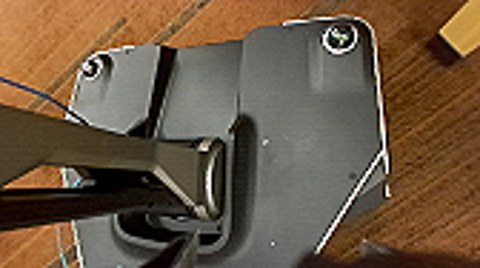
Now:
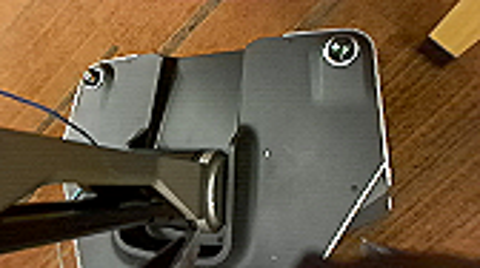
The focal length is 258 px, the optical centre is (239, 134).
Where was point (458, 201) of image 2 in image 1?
[444, 201]
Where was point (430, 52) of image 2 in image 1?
[437, 50]
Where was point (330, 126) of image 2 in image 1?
[327, 114]
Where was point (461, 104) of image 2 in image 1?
[462, 105]
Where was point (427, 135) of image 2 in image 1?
[423, 133]
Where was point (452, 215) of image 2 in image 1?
[437, 214]
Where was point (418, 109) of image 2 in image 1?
[418, 107]
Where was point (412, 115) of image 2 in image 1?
[412, 112]
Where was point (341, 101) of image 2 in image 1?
[341, 89]
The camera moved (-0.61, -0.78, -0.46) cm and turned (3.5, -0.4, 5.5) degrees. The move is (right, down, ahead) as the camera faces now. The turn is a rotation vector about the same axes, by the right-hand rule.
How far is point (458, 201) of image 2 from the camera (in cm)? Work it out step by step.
Same point in image 1: (444, 201)
Lens distortion: small
Corrected for the turn = (444, 201) rotated by (-3.5, 0.4, -5.5) degrees = (457, 198)
Shift in y = 198 − 201 = -3 px, too small to triangulate
Depth by eye ≈ 57.4 cm
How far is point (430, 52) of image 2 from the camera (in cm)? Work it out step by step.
Same point in image 1: (437, 50)
Lens distortion: small
Corrected for the turn = (437, 50) rotated by (-3.5, 0.4, -5.5) degrees = (428, 48)
Shift in y = 48 − 52 = -4 px, too small to triangulate
Depth by eye ≈ 62.8 cm
